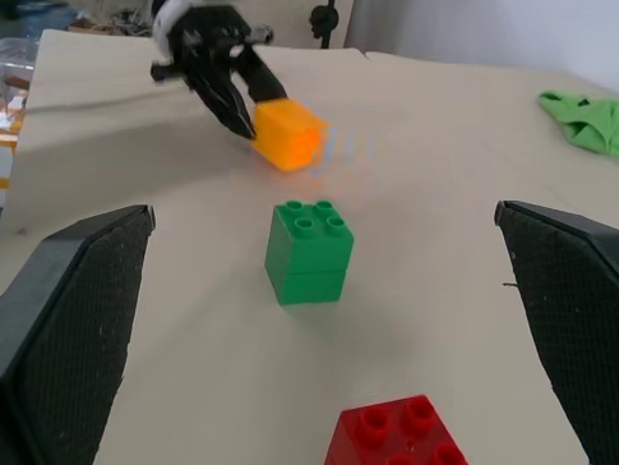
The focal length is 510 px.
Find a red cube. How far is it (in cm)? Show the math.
Location: (392, 447)
Edge pixels: (329, 445), (456, 445)
Apparent span = 456 - 329 = 127 px
Physical span ≈ 3.8 cm
Distance from the camera = focal length · physical span / apparent span = 510 · 3.8 / 127 = 15.3 cm
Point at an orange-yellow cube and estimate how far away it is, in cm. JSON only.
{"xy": [290, 137], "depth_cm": 33.7}
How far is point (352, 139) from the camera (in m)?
0.44
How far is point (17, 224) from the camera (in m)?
0.27
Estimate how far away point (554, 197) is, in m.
0.41
